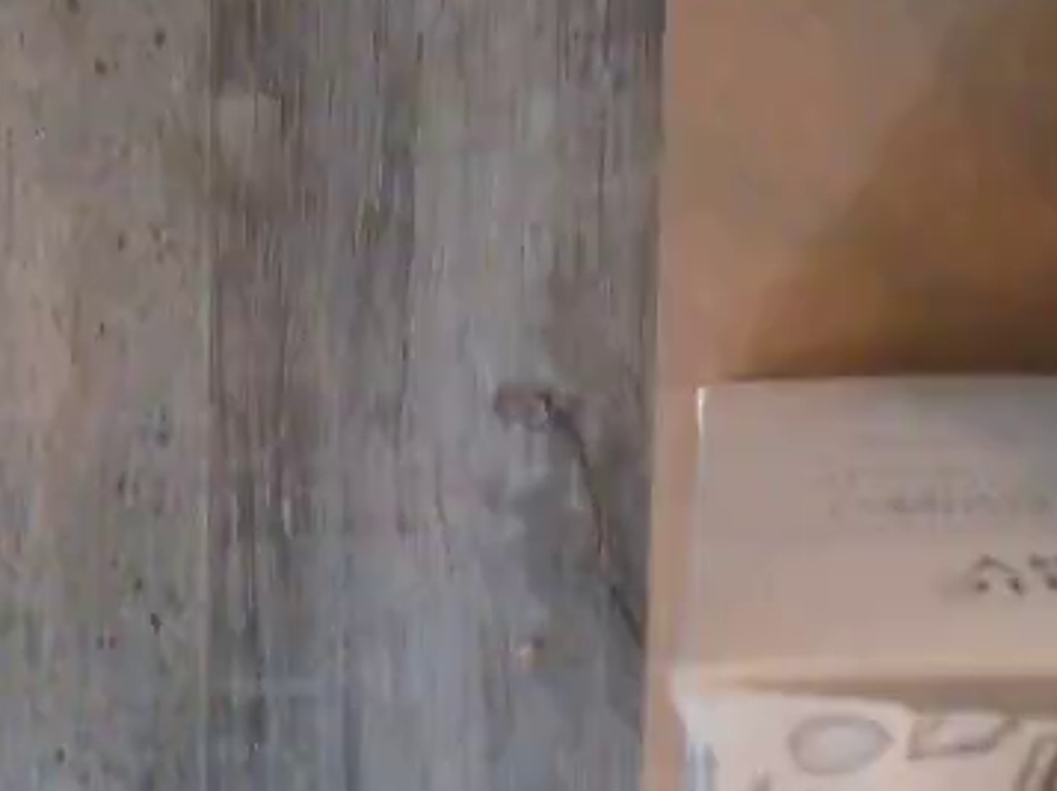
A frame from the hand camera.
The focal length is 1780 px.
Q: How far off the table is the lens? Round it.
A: It's 29 cm up.
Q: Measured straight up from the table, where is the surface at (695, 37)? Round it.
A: Its height is 0 cm.
